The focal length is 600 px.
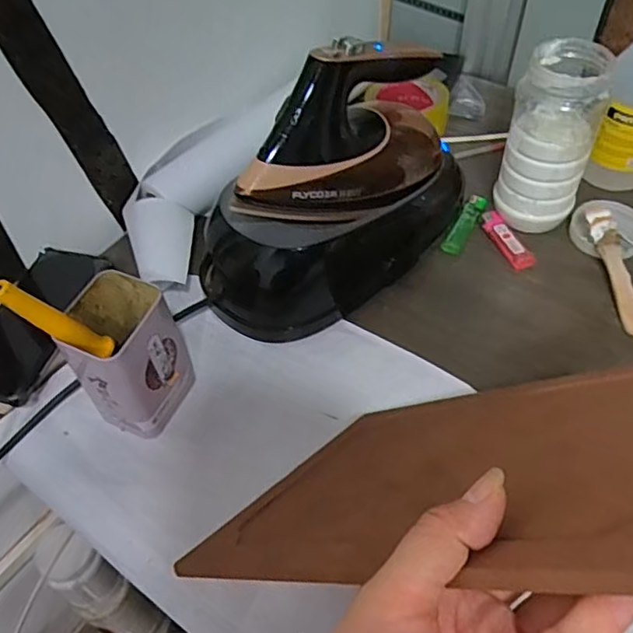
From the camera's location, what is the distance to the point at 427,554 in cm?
19.1

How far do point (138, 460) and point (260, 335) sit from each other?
0.15 meters

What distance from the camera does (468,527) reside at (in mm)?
196

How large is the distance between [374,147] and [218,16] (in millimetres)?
258

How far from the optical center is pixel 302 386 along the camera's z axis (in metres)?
0.51

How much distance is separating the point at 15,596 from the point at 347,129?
2.323ft

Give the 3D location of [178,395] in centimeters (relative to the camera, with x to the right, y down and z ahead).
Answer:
(-11.4, 6.5, 49.5)

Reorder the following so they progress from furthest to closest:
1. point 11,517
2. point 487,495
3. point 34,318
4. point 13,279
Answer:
1. point 11,517
2. point 13,279
3. point 34,318
4. point 487,495

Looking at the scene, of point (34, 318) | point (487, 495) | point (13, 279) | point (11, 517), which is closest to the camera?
point (487, 495)

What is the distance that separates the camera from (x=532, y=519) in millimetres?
209

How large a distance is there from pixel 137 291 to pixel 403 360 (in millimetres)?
230

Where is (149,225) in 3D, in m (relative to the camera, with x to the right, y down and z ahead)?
(-0.162, -0.088, 0.580)

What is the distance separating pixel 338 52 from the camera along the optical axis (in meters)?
0.46

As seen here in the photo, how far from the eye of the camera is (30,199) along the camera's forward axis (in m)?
0.56

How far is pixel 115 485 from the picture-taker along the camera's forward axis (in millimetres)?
459

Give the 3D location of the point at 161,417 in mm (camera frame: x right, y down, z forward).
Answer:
(-125, 82, 483)

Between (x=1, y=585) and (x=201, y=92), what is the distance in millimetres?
638

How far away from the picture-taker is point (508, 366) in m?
0.52

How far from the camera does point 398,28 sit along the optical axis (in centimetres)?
83.7

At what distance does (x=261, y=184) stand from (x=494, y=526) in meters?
0.34

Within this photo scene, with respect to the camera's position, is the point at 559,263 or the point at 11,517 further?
the point at 11,517

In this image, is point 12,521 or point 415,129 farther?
point 12,521

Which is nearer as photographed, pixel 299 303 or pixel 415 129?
pixel 299 303
